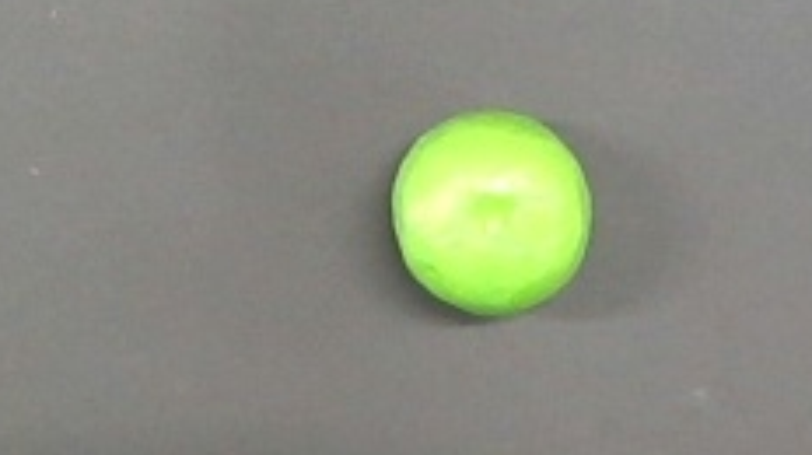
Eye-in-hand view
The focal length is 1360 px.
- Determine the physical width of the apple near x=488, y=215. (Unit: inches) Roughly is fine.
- 3 inches, roughly.
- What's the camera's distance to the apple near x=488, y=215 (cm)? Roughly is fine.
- 49 centimeters, roughly.
